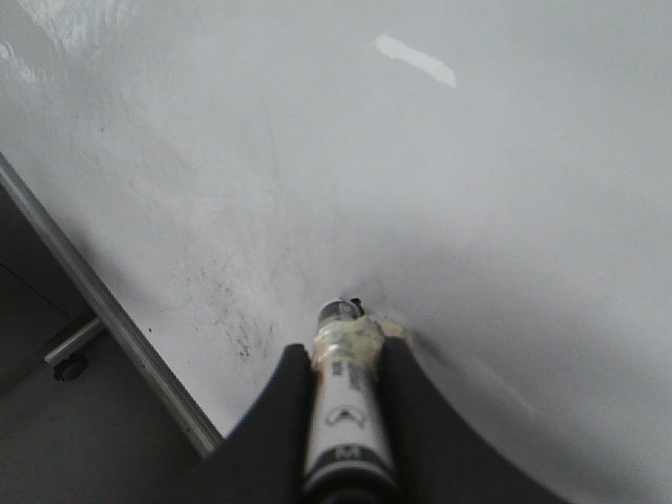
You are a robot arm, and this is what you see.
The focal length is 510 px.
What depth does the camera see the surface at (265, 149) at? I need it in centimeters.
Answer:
The surface at (265, 149) sits about 22.1 cm away.
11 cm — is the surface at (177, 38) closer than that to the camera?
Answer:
No
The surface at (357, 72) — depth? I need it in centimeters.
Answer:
About 18.5 cm from the camera.
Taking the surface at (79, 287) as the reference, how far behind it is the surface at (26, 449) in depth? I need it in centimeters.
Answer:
Looks like 91.9 cm.
